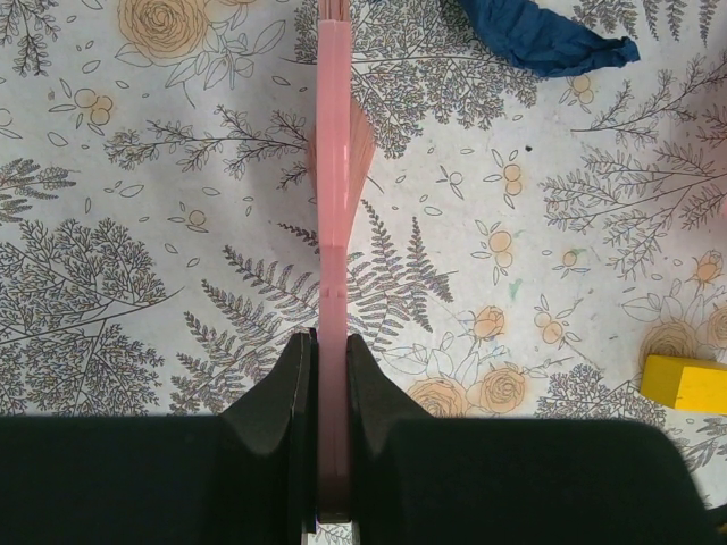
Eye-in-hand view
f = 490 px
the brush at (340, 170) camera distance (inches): 4.8
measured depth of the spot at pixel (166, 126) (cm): 22.3
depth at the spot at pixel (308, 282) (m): 0.245
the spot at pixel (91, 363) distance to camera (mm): 226
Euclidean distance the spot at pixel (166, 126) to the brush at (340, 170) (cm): 14.0
